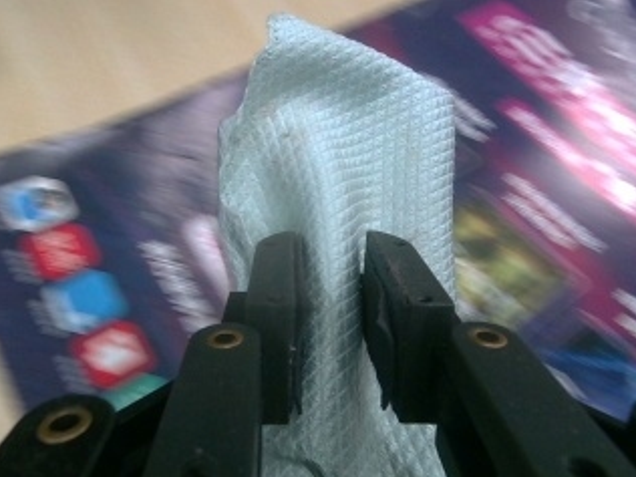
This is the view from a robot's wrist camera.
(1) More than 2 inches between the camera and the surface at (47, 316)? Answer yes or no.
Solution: yes
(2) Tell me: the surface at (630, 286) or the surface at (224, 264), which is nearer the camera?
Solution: the surface at (224, 264)
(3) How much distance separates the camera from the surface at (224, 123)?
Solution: around 5.1 inches
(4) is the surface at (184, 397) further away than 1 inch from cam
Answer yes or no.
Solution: yes
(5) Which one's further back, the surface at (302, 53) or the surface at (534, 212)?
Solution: the surface at (534, 212)
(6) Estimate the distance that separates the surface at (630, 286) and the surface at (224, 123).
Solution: around 5.1 inches
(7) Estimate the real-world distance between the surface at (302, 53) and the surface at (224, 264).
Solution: around 2.1 inches
